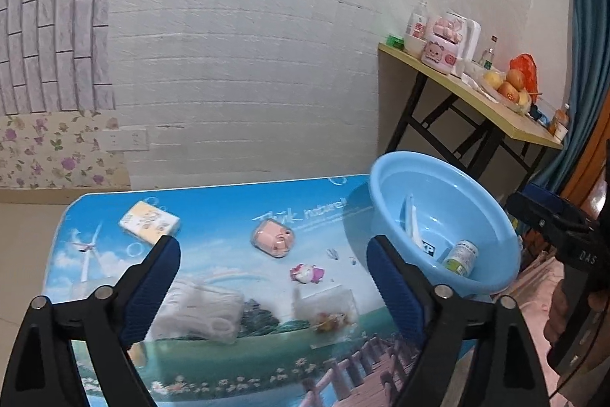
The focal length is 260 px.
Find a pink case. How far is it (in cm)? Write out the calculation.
Pixel: (273, 238)
Edges: (256, 228), (290, 248)
Size in pixels = sqrt((290 - 256)^2 + (248 - 228)^2) = 39 px
True size ≈ 4.7 cm
Depth = focal length * true size / size in pixels = 260 * 4.7 / 39 = 31.3 cm
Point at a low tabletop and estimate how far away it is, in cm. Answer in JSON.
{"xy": [206, 214], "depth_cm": 33.2}
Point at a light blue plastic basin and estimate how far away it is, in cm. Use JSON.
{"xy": [484, 202], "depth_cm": 31.5}
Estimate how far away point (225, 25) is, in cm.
66.5
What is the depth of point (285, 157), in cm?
103.3
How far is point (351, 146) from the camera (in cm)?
108.4
